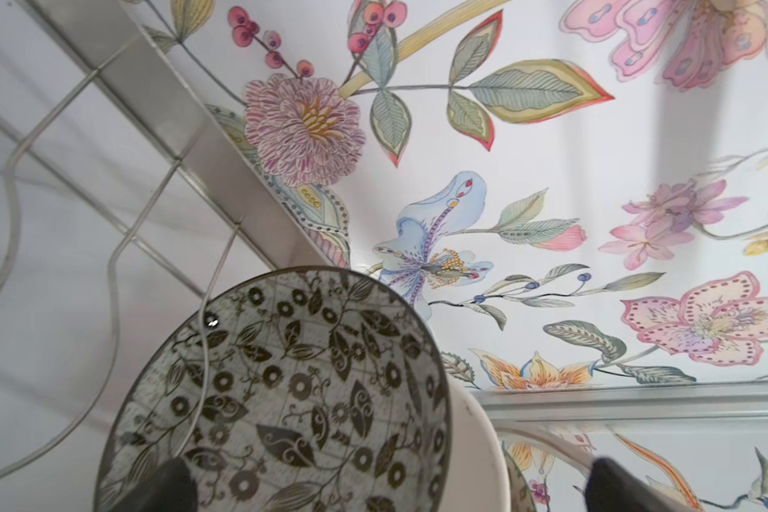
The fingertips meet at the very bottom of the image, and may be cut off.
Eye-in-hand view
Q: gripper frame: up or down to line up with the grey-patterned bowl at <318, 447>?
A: down
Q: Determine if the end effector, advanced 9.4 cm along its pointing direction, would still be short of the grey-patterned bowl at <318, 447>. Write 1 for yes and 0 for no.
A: 0
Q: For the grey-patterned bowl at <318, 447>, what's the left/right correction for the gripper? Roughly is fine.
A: 1 in to the left
